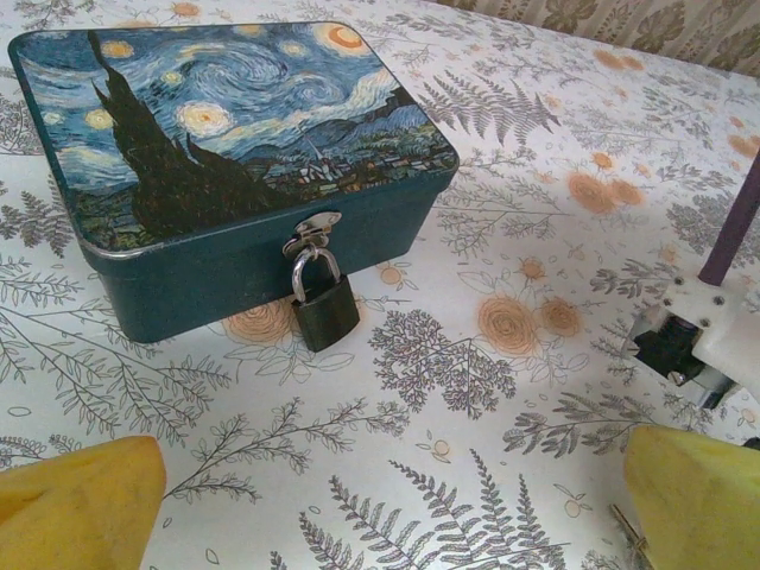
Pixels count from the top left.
Question: is the gripper left of the blue starry-night tin at <226, 154>? (yes/no)
Answer: no

Question: The small black padlock is the goal: which vertical direction on screen gets the blue starry-night tin at <226, 154> there?
Answer: down

Question: Looking at this photo, which direction (right or left) should the gripper shift to avoid the small black padlock?
Answer: right

Question: Is the gripper's fingertip position short of the small black padlock after moving 0.3 meters forward? (yes/no)
Answer: no

